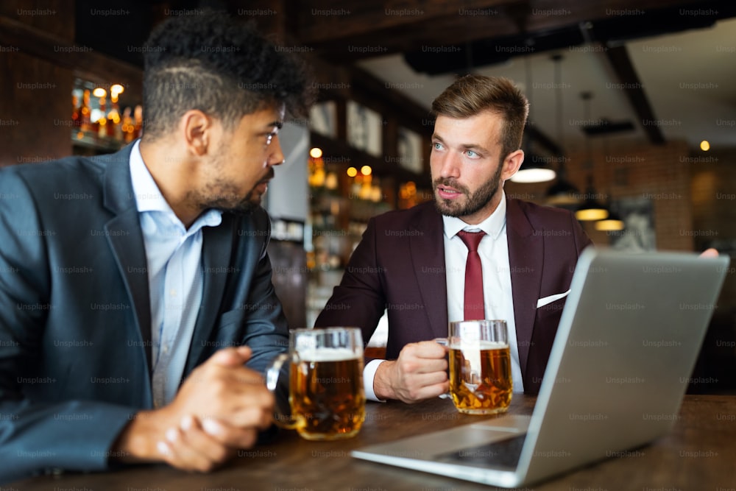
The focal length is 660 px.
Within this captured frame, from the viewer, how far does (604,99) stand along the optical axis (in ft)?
24.1

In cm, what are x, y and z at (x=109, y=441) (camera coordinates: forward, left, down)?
(82, 32, 24)

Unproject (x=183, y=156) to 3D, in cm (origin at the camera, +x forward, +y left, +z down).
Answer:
(128, 36, -17)

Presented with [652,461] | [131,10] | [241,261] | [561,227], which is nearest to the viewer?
[652,461]

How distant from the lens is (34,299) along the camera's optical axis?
1.03 meters

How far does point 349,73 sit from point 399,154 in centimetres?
174

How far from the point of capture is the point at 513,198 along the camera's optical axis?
2.16 metres

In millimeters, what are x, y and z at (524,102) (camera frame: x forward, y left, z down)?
(2150, -511, -467)

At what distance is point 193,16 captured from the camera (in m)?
1.36

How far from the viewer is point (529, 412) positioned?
4.04 ft

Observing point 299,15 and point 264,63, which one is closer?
point 264,63

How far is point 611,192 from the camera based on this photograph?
9.84 meters

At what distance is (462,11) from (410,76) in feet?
7.56

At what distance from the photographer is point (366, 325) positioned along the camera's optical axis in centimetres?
190

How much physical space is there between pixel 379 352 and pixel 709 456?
1455 mm

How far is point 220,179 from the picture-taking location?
1281 mm

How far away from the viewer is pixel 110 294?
44.5 inches

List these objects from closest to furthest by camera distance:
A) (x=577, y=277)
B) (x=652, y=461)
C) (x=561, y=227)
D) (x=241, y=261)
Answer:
(x=577, y=277) → (x=652, y=461) → (x=241, y=261) → (x=561, y=227)

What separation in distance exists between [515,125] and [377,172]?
489 centimetres

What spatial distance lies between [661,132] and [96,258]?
29.6ft

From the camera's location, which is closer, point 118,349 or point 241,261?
point 118,349

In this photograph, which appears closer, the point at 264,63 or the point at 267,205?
the point at 264,63

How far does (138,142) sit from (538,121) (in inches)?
292
